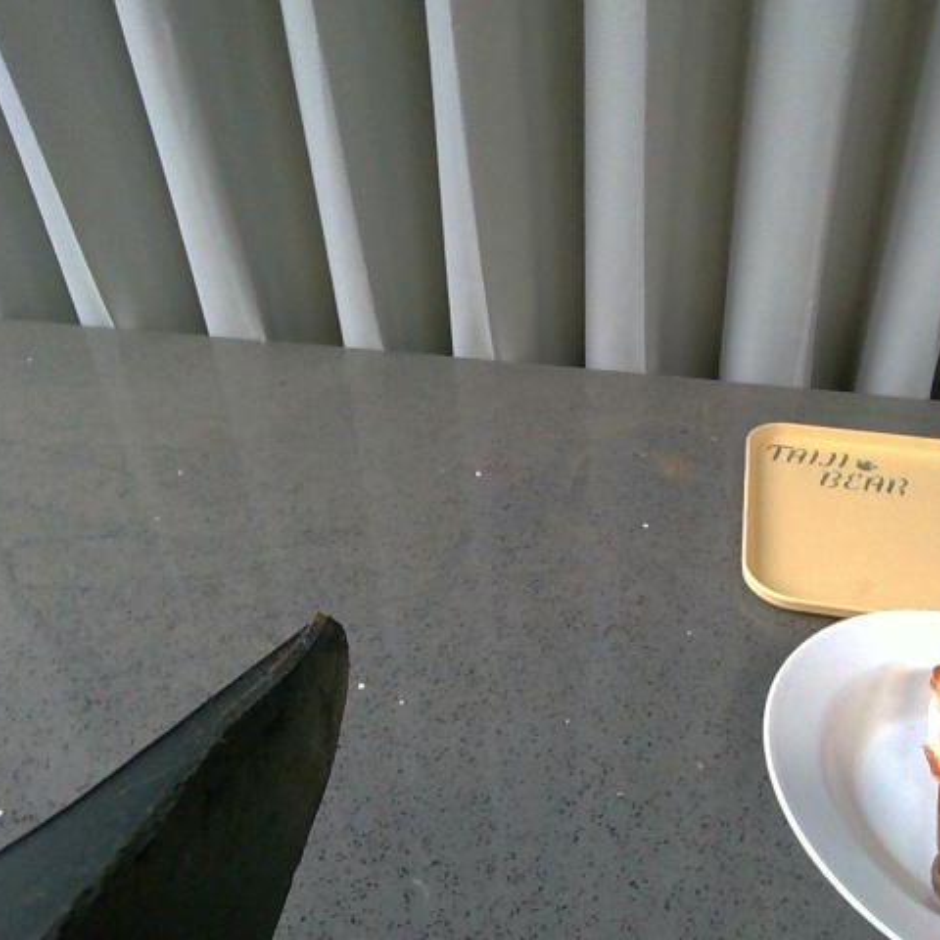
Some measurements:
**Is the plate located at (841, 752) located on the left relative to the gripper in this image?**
No

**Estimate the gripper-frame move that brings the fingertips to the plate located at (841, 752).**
11.3 cm to the right, 22.8 cm down and 17.8 cm forward

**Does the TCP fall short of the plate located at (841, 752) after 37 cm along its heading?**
No

